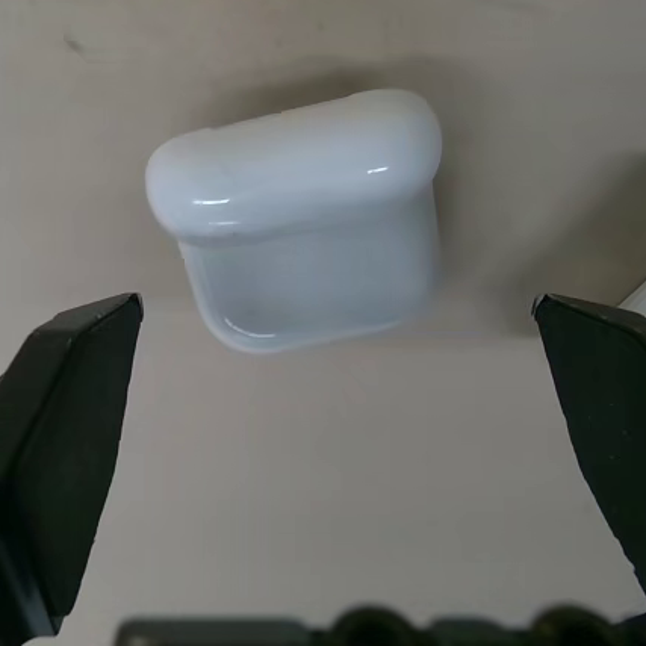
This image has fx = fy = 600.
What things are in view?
A glossy white case, black gripper fingers, a pale surface, and the edge of something white
Planning a pinch grasp: is the white case at (304, 230) narrower than the 90 millimeters finger gap?
Yes.
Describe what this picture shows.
A glossy white rounded case, like one for earbuds, lies on a pale surface beyond two open black gripper fingers.
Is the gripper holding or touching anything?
No, it looks open and empty
